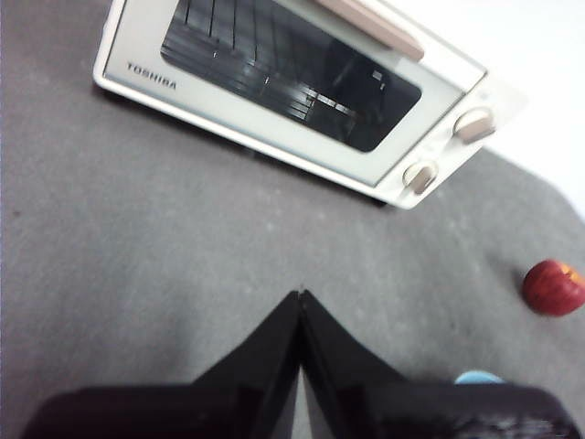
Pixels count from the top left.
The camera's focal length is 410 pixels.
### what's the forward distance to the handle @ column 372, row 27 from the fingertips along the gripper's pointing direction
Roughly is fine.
9 inches.

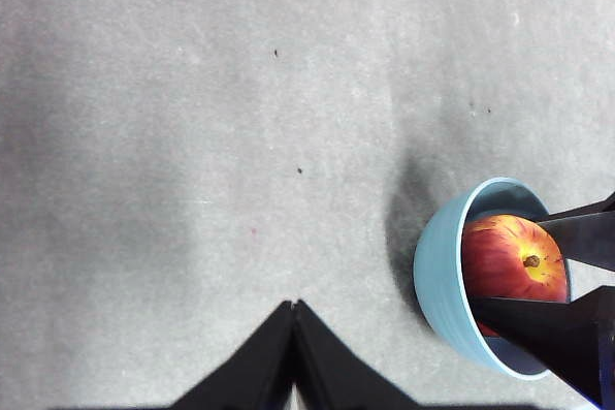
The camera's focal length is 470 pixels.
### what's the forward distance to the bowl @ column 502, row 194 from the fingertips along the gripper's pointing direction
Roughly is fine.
7 inches.

